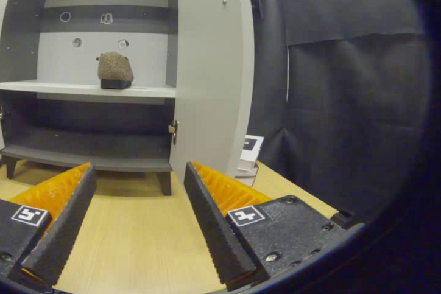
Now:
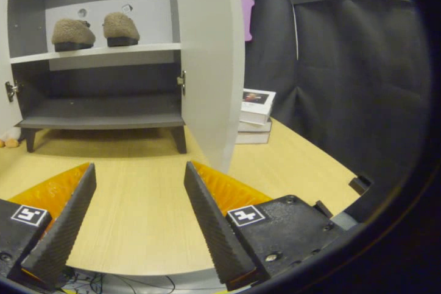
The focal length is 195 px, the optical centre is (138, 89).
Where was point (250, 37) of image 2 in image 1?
hidden
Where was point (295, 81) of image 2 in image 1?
[283, 123]
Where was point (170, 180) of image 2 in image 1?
[154, 221]
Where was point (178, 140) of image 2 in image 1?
[164, 184]
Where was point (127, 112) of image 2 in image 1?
[113, 153]
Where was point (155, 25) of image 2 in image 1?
[150, 65]
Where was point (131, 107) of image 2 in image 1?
[117, 147]
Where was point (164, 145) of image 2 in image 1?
[149, 186]
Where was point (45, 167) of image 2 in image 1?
hidden
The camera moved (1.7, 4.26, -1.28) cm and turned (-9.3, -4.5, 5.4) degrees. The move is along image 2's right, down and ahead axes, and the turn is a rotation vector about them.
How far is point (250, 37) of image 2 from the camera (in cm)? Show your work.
In image 1: hidden, so can't triangulate
Estimated depth ≈ 86.3 cm
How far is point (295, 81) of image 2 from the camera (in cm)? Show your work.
In image 1: (283, 123)
Lens distortion: too large to triangulate
Estimated depth ≈ 84.0 cm
